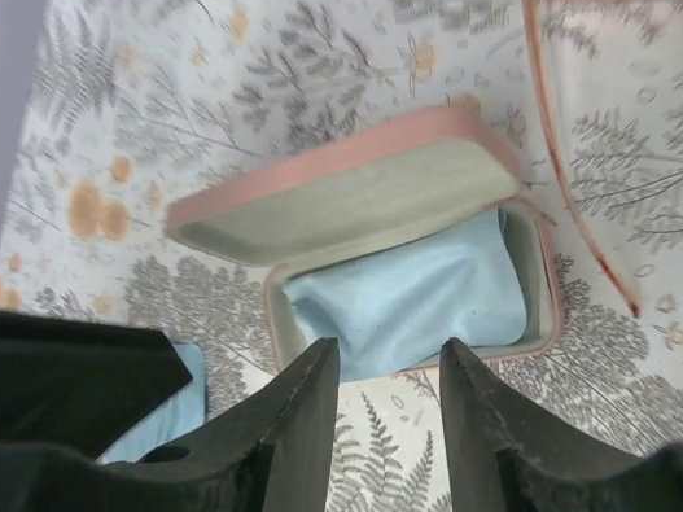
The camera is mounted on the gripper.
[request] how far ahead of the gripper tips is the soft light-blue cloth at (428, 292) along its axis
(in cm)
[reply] about 8.4 cm
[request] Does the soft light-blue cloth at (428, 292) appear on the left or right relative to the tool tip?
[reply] right
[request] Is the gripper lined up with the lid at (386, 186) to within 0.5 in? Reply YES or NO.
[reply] NO
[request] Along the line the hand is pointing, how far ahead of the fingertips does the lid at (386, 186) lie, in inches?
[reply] about 3.7 in
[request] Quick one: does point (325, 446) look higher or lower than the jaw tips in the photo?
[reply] lower
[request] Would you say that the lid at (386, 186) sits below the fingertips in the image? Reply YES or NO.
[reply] NO
